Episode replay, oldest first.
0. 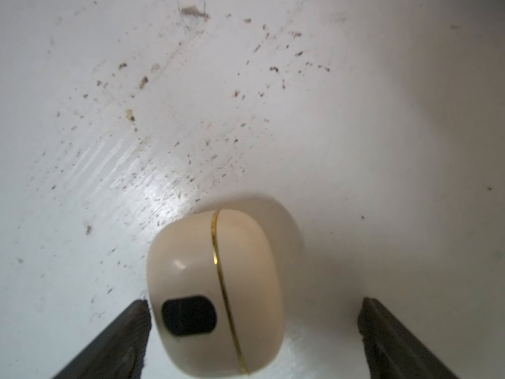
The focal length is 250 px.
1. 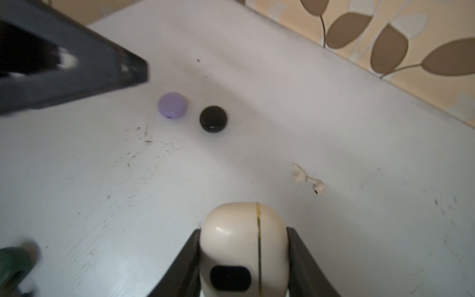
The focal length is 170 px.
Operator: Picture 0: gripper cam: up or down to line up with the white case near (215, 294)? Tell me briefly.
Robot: Direction: up.
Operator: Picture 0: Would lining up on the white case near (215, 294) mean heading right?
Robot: no
